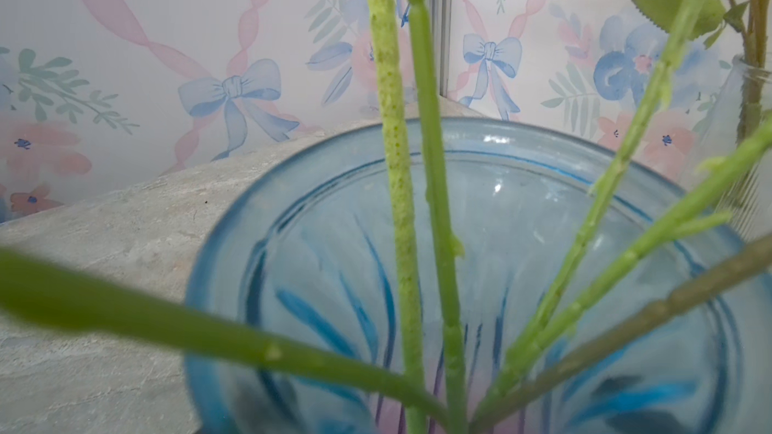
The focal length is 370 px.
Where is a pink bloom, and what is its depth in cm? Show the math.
Location: (28, 143)
Opposite edges: (30, 179), (39, 122)
Span in the image = √((39 - 30)² + (179 - 122)²) = 58 px
Real span ≈ 7.0 cm
Distance from the camera = focal length · real span / span in the image = 370 · 7.0 / 58 = 44.7 cm
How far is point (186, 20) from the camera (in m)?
0.482
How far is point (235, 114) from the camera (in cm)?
57.3
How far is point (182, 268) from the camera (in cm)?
36.3
